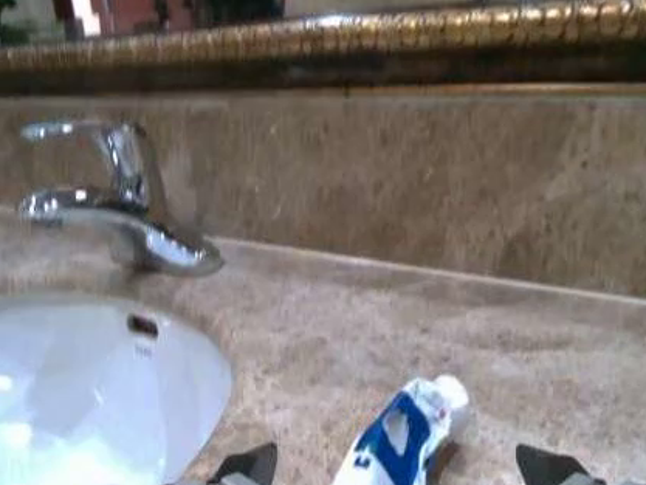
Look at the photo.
Let me know the depth of the tube @ x=394, y=456. Reply in plain English. That's 23.8 centimetres.
Estimate the distance from the camera to the surface at x=474, y=219. Reply in plain English. Roughly 44.6 centimetres from the viewpoint.
Find the distance between the surface at x=474, y=219 and the tube @ x=394, y=456. Reply in plain English. Approximately 25.0 centimetres.
Find the distance between the surface at x=518, y=24 and the camera. Reply in plain English. Close to 39.3 centimetres.
How far away does the surface at x=468, y=45 sit from the point where this was shot? Reply in plain English. 41.9 centimetres from the camera.
Distance of the surface at x=572, y=374 from the lens? Reply in plain English. 32.2 centimetres.
